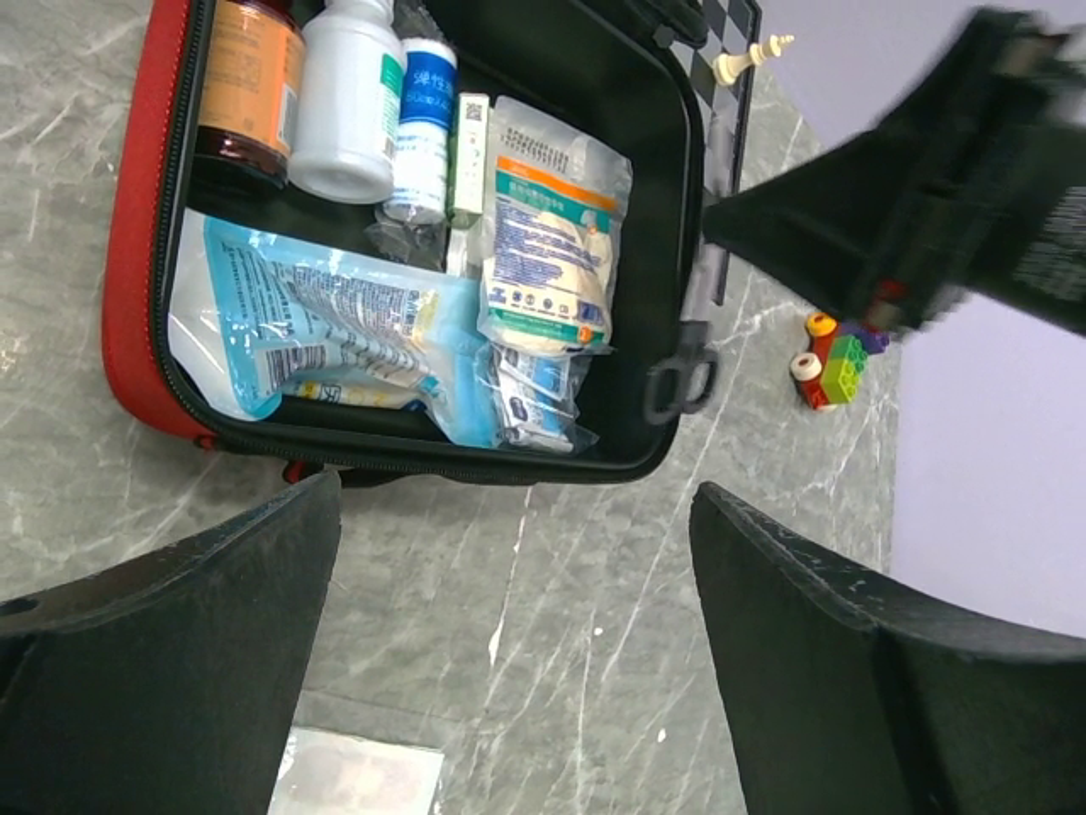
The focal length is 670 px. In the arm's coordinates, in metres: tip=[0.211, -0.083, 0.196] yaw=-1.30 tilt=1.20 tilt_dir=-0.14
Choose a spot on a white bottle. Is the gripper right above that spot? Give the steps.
White bottle: pixel (352, 80)
Where the gripper would land: (216, 494)
Gap right in the picture ≈ 0.018 m
Gap up in the picture ≈ 0.169 m
Picture right, in the arm's axes = (cos(yaw), sin(yaw)) = (cos(-1.30), sin(-1.30)) = (0.267, -0.964)
Picture up, in the arm's axes = (-sin(yaw), cos(yaw)) = (0.964, 0.267)
Move = gap right · picture right + gap up · picture up = 0.018 · (0.267, -0.964) + 0.169 · (0.964, 0.267) = (0.168, 0.028) m
Goal = tip + move = (0.211, -0.083) + (0.168, 0.028) = (0.379, -0.055) m
Length of the move = √(0.168² + 0.028²) = 0.170 m
Lined up (within 0.02 m)? 0.170 ≥ 0.02, so no
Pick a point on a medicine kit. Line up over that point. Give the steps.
Medicine kit: pixel (404, 255)
Where the gripper would land: (216, 494)
Gap right in the picture ≈ 0.066 m
Gap up in the picture ≈ 0.115 m
Picture right, in the arm's axes = (cos(yaw), sin(yaw)) = (cos(-1.30), sin(-1.30)) = (0.267, -0.964)
Picture up, in the arm's axes = (-sin(yaw), cos(yaw)) = (0.964, 0.267)
Move = gap right · picture right + gap up · picture up = 0.066 · (0.267, -0.964) + 0.115 · (0.964, 0.267) = (0.128, -0.033) m
Goal = tip + move = (0.211, -0.083) + (0.128, -0.033) = (0.339, -0.116) m
Length of the move = √(0.128² + (-0.033)²) = 0.132 m
Already lined up (within 0.02 m)? 0.132 ≥ 0.02, so no
